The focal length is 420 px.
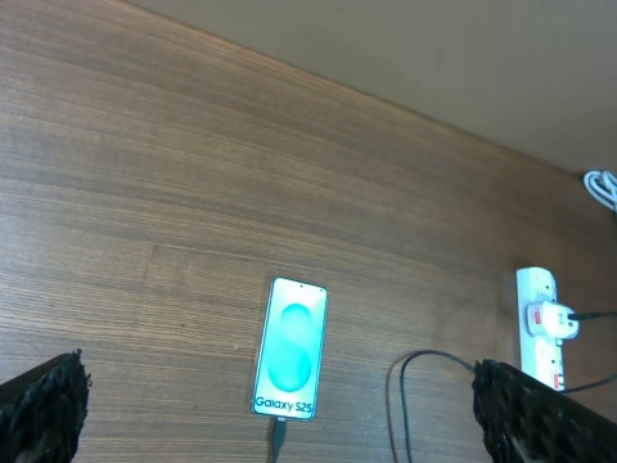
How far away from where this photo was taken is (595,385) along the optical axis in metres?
0.671

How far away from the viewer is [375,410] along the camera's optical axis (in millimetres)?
491

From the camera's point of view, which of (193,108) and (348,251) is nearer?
(193,108)

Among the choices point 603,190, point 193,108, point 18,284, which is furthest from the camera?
point 603,190

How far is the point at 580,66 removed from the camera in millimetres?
542

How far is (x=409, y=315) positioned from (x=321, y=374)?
0.485ft

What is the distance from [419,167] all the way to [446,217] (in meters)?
0.084

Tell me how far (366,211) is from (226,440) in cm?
32.3

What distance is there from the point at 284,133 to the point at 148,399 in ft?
1.134

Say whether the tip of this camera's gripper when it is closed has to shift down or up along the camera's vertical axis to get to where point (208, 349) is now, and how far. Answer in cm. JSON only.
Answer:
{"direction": "down", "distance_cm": 8.8}

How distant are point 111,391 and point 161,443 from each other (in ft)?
0.223

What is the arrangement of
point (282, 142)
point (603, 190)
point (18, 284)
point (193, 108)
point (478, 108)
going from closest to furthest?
point (18, 284) → point (193, 108) → point (282, 142) → point (478, 108) → point (603, 190)

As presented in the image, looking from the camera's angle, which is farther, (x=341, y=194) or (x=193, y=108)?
(x=341, y=194)

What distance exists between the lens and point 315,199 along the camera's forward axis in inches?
20.95

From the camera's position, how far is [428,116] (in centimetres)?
66.4

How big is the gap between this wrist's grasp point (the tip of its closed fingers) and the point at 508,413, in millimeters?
48

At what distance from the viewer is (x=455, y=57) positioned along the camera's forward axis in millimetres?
543

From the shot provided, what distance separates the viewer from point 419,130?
25.51 inches

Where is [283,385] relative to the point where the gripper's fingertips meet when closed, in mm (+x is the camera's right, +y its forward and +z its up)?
(-22, 349, -130)

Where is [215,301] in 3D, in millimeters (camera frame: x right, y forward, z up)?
(-100, 442, -75)

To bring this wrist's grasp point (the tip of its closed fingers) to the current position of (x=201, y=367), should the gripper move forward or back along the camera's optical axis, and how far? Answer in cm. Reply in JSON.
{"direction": "forward", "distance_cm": 32.3}

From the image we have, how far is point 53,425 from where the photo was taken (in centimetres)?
8.0

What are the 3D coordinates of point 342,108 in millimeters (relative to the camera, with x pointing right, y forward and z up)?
(47, 592, 174)

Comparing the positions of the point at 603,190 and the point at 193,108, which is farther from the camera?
the point at 603,190

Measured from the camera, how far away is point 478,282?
619mm

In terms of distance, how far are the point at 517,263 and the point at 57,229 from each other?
63.6 centimetres

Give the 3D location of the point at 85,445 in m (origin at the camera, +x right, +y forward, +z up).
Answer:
(-0.198, 0.357, -0.190)
